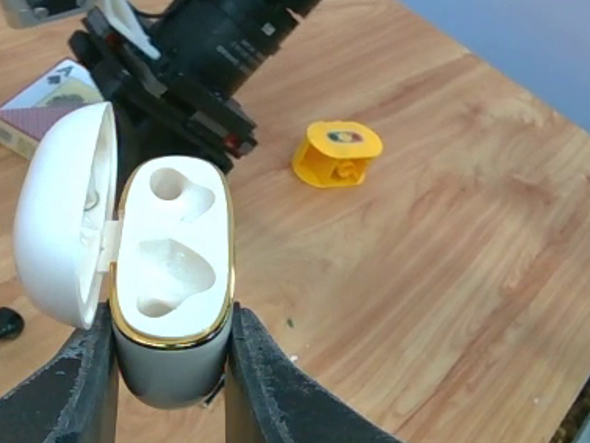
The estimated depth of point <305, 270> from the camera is 45 centimeters.
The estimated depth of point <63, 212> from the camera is 11 centimeters.
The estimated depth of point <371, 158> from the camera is 56 centimeters.
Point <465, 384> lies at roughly 44 centimeters from the camera.
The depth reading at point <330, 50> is 66 centimeters.
